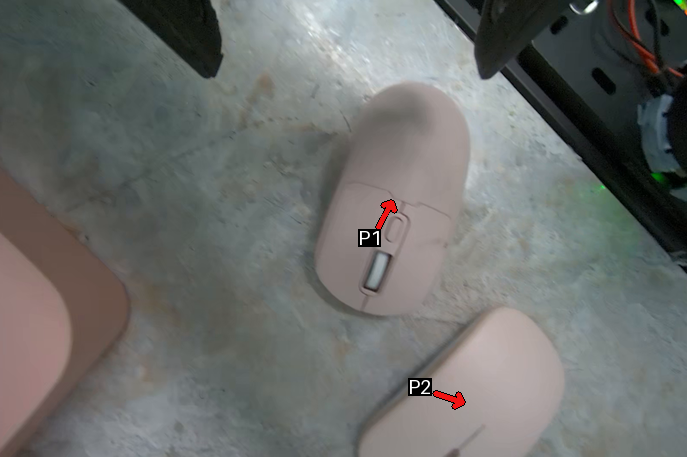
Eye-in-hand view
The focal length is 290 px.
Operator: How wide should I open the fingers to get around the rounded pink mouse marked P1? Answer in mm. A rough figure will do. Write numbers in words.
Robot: Fifty-six millimetres.
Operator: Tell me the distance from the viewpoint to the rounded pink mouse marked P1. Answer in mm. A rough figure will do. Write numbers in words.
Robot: One hundred twenty-three millimetres.
